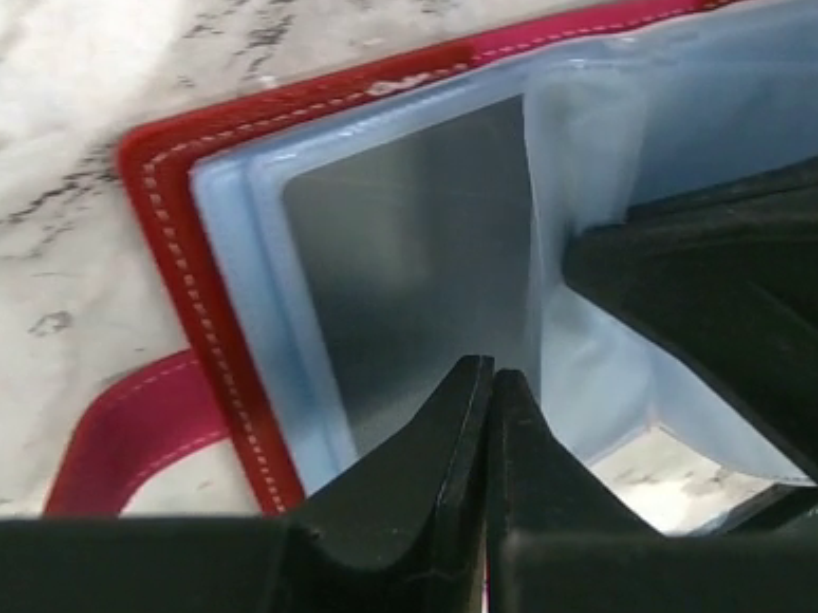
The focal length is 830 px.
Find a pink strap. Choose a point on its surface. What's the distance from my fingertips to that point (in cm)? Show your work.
Where the fingertips would meet: at (485, 389), depth ≈ 14.9 cm
Pink strap: at (157, 417), depth ≈ 14.3 cm
Forward = object depth - fingertip depth = 14.3 - 14.9 = -0.6 cm
Right of the fingertips ≈ -5.7 cm
Down from the fingertips ≈ 0.4 cm
Straight-line distance = √(forward² + right² + down²) = √((-0.6)² + (-5.7)² + 0.4²) = 5.7 cm
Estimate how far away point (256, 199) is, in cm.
12.7
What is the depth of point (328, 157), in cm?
13.0
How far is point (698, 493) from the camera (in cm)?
24.4
